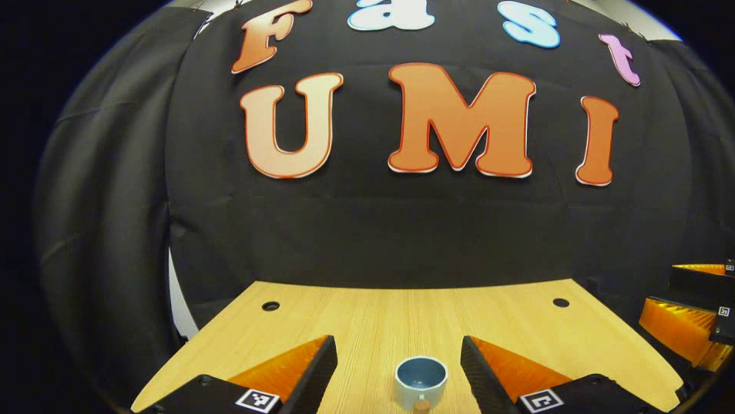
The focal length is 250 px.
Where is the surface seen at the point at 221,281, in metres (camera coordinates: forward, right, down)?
(0.730, -0.530, 0.280)

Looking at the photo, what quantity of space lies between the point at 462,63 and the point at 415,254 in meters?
0.59

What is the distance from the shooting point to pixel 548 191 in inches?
21.28

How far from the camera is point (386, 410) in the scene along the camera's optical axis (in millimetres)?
254

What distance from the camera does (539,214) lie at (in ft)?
1.83

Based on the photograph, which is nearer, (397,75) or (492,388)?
(492,388)

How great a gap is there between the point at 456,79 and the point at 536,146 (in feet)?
0.93

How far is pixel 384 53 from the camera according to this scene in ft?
1.72

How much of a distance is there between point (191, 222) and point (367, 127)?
0.67m

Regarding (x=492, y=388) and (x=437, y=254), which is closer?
(x=492, y=388)

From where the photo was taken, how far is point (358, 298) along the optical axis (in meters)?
0.63

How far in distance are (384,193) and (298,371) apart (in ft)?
1.76

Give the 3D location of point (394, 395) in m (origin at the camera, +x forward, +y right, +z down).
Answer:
(0.288, 0.031, 0.344)

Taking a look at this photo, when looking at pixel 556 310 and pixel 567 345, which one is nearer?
pixel 567 345

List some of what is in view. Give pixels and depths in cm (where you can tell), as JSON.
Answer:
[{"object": "wooden table", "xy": [369, 318], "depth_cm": 52.8}, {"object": "cup", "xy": [421, 383]}]

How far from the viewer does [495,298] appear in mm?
554

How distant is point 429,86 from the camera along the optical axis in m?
0.52

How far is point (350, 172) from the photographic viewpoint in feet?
1.99
